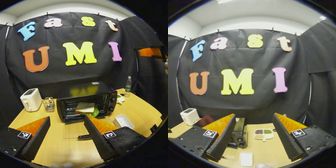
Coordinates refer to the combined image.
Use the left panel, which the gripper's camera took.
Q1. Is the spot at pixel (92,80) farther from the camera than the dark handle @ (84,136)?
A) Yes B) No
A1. A)

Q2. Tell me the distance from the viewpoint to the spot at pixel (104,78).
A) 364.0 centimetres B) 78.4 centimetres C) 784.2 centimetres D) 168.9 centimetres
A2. B)

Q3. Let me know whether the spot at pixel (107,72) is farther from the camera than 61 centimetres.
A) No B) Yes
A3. B)

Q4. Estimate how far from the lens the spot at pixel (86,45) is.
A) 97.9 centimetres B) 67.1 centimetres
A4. B)

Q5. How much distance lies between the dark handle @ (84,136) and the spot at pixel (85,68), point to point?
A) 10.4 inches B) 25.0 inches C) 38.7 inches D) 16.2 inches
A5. B)

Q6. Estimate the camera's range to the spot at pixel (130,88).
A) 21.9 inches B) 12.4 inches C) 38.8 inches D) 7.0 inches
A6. A)

